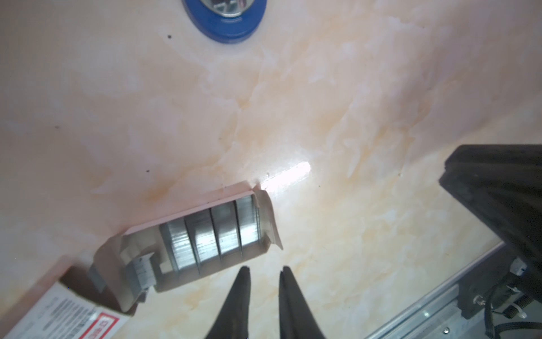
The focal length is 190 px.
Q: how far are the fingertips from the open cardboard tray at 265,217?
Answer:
3.5 centimeters
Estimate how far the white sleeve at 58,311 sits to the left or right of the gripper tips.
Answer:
9.6 centimeters to the left
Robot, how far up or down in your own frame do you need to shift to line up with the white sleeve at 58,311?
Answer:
0.9 centimeters down
